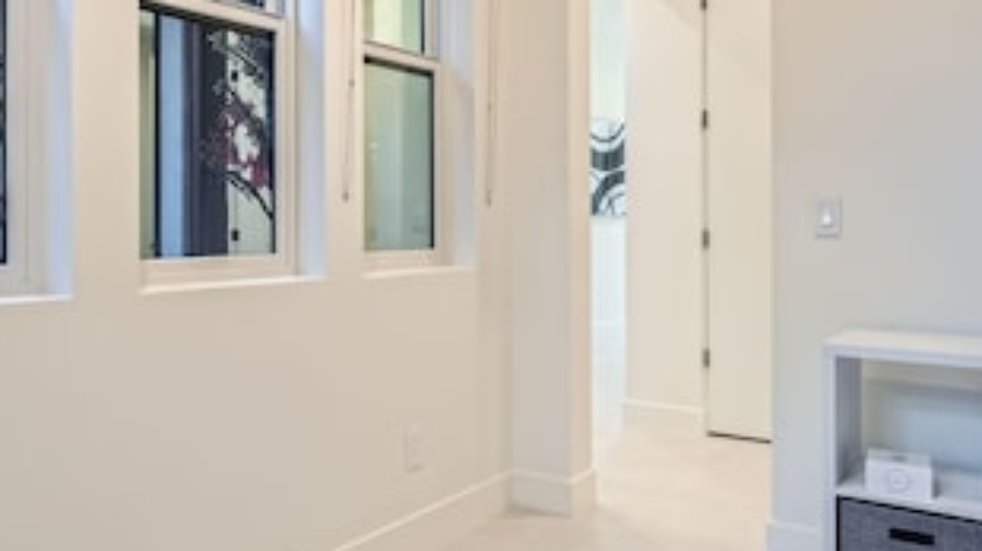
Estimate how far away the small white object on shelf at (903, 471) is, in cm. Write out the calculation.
Edges: (862, 470), (935, 478)
Actual size ≈ 19.0 cm
Size in the image = √((935 − 862)² + (478 − 470)²) = 73 px
Focal length ≈ 860 px
Distance = focal length × actual size / size in the image = 860 × 19.0 / 73 = 223.8 cm
